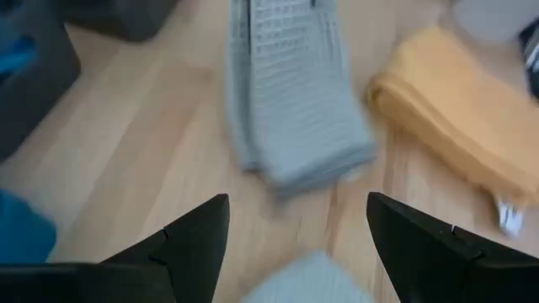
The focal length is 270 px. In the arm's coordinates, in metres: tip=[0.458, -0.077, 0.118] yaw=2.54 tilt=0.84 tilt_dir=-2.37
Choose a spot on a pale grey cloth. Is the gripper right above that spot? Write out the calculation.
Pale grey cloth: at (301, 137)
Going straight down, the gripper lands at: (253, 244)
Gap right in the image ≈ 0.035 m
Gap up in the image ≈ 0.085 m
Image right, in the arm's axes = (cos(yaw), sin(yaw)) = (cos(2.54), sin(2.54)) = (-0.824, 0.566)
Image up, in the arm's axes = (-sin(yaw), cos(yaw)) = (-0.566, -0.824)
Move = gap right · image right + gap up · image up = 0.035 · (-0.824, 0.566) + 0.085 · (-0.566, -0.824) = (-0.077, -0.050) m
New position = tip + move = (0.458, -0.077) + (-0.077, -0.050) = (0.381, -0.127) m
Distance to move = √((-0.077)² + (-0.050)²) = 0.092 m
Lined up (within 0.02 m)? 0.092 ≥ 0.02, so no
